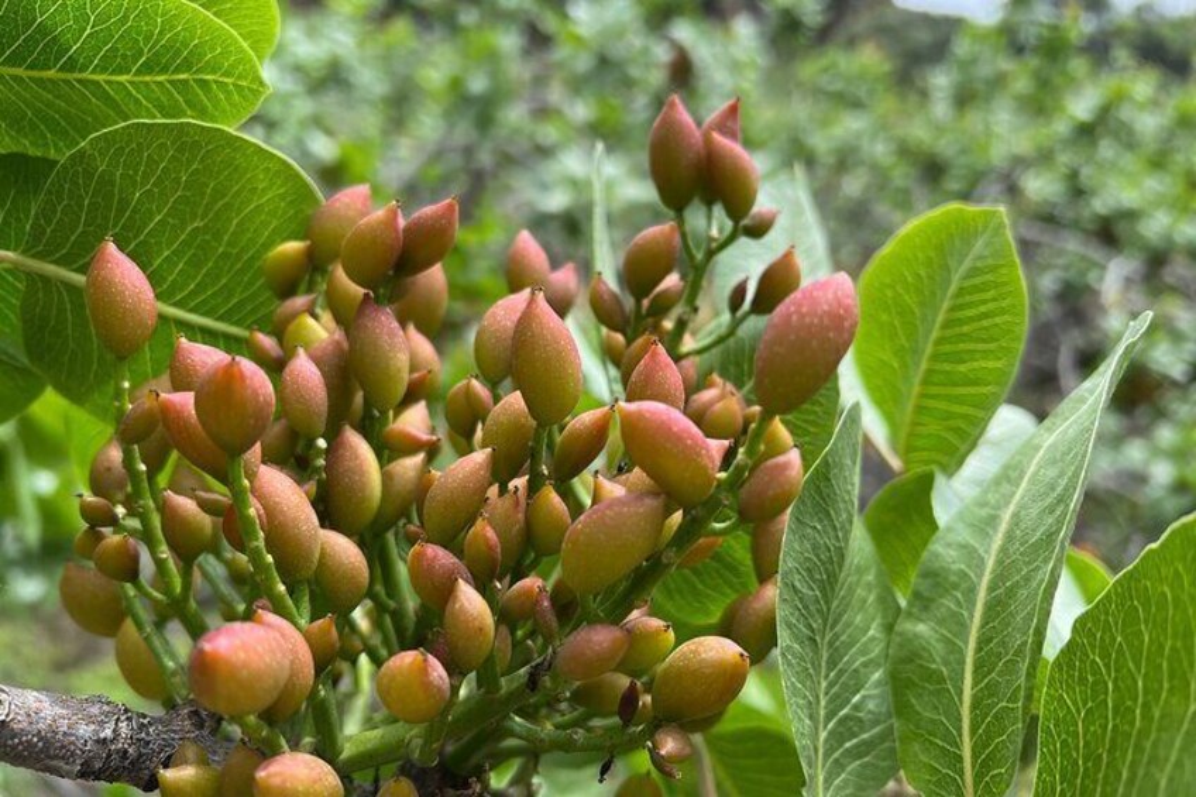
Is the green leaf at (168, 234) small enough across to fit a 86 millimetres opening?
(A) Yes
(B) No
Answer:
A
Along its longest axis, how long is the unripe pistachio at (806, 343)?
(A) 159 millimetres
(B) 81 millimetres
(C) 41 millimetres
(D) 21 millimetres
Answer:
D
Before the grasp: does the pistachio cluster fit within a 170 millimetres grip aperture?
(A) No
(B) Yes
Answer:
B
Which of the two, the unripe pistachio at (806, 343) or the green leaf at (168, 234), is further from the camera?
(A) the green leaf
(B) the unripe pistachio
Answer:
A
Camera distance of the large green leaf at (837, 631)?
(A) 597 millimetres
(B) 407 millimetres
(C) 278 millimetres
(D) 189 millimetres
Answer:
C
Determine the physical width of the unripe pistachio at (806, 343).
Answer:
11 millimetres
